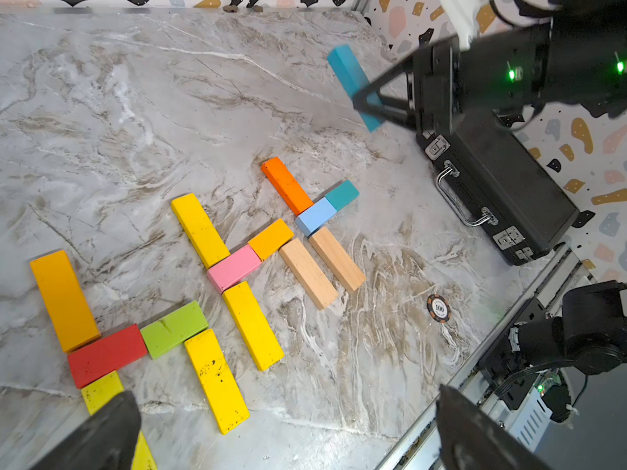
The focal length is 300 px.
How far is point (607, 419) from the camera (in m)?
0.466
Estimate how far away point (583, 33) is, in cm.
20.1
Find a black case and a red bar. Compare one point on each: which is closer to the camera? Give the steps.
Black case: at (513, 195), depth ≈ 52.3 cm
Red bar: at (107, 354), depth ≈ 27.5 cm
Depths: 27.5 < 52.3
Answer: red bar
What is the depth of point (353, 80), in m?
0.310
